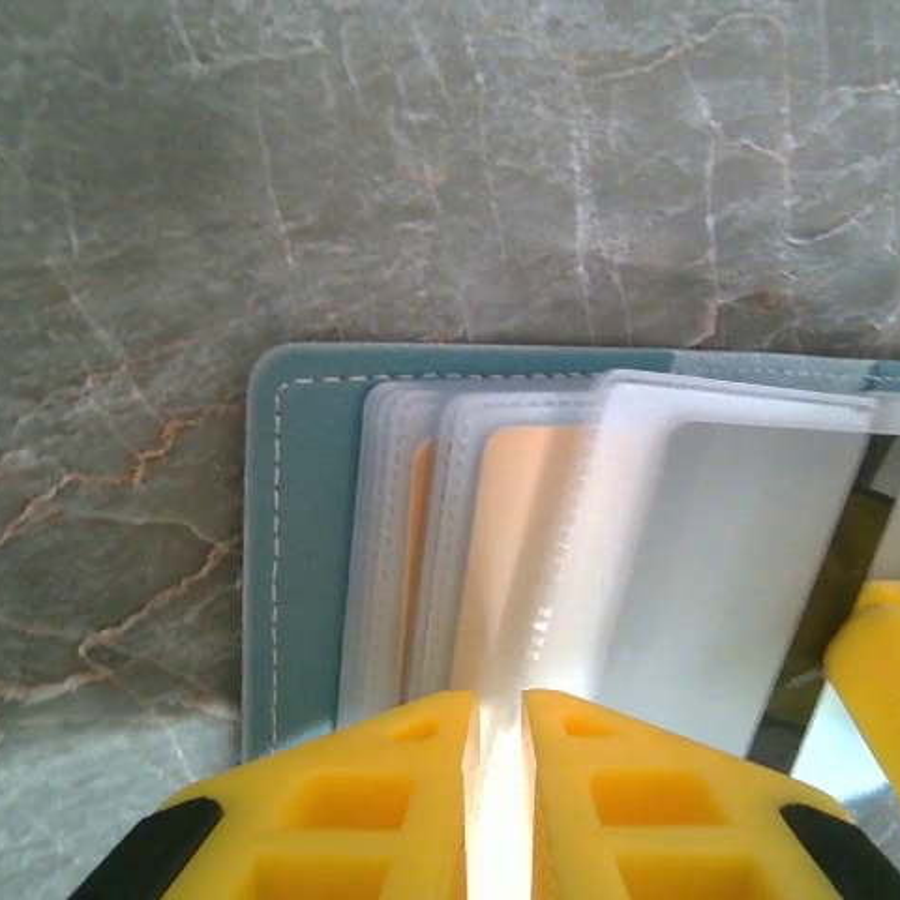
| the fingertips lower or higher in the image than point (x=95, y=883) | higher |
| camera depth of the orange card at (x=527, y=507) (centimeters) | 9.2 |
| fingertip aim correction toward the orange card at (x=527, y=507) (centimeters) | right by 0.3 and up by 2.6 |
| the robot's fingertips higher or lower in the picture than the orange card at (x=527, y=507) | lower |
